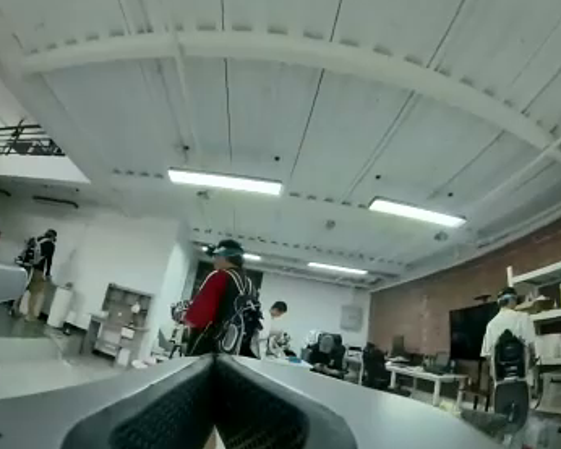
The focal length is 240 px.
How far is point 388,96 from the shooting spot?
6.064 feet

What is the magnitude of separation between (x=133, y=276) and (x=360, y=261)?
4.469 metres

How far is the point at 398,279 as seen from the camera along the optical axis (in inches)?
213.08

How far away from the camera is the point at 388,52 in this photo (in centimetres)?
152.4

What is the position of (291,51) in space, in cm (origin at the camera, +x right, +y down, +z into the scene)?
(11.2, -110.0, 142.0)

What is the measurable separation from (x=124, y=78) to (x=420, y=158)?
2908mm

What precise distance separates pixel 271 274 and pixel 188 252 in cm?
189.4

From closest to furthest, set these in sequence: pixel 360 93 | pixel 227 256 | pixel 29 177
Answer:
pixel 227 256 → pixel 360 93 → pixel 29 177

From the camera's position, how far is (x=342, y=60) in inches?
57.41

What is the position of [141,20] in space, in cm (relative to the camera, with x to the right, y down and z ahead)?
(-89.0, -149.7, 128.3)

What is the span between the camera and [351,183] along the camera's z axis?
2.966 m

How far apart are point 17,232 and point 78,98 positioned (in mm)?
3822

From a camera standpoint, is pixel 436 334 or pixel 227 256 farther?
pixel 436 334

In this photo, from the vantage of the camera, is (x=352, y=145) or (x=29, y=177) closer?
(x=352, y=145)

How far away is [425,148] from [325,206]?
4.991ft

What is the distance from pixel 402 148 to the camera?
2337 millimetres

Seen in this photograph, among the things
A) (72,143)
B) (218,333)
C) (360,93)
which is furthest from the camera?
(72,143)

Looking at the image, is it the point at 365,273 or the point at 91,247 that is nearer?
the point at 91,247

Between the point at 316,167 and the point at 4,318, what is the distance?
14.877ft

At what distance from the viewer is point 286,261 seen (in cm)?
514.7

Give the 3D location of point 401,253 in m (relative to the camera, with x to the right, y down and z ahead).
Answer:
(2.364, 0.540, 4.731)

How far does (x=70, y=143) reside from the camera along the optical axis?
217.0 centimetres

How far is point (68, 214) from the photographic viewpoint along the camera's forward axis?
3666mm
